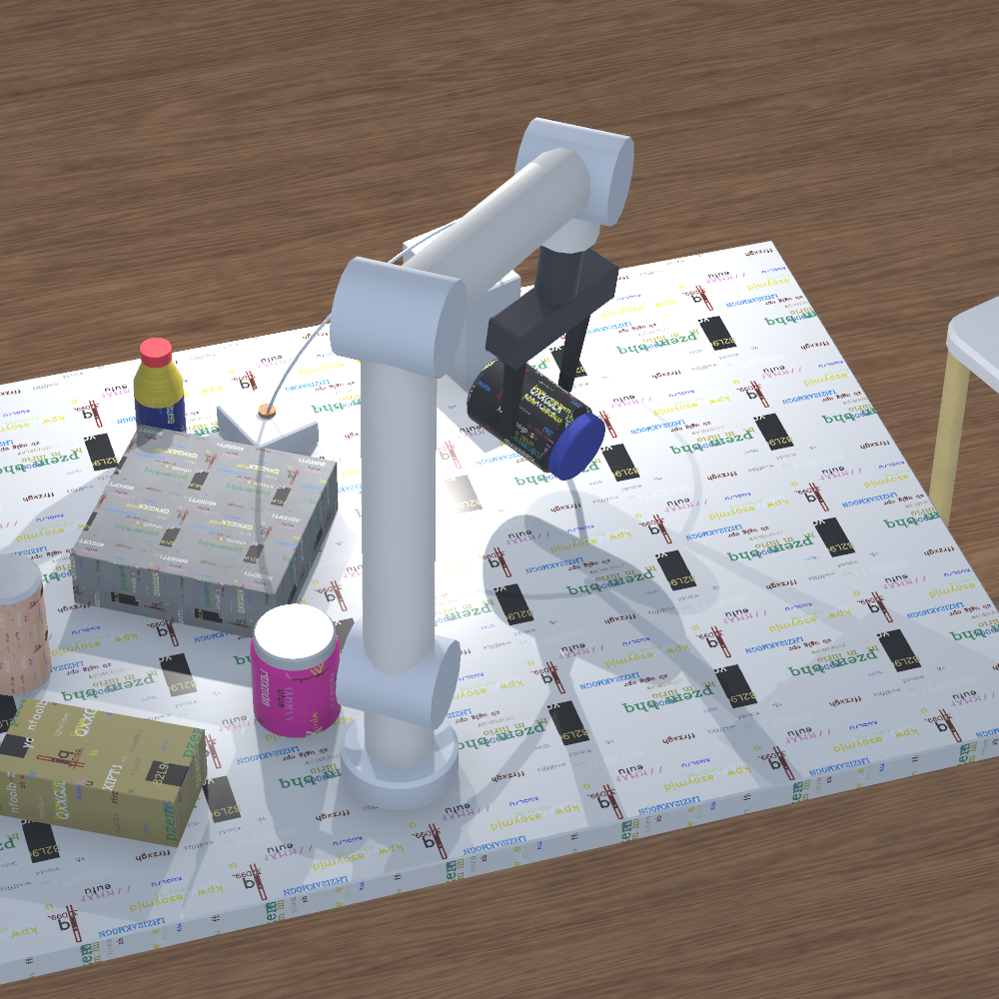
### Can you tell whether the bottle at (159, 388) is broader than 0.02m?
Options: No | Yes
Yes

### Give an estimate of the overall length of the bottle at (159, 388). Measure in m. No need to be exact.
0.1m

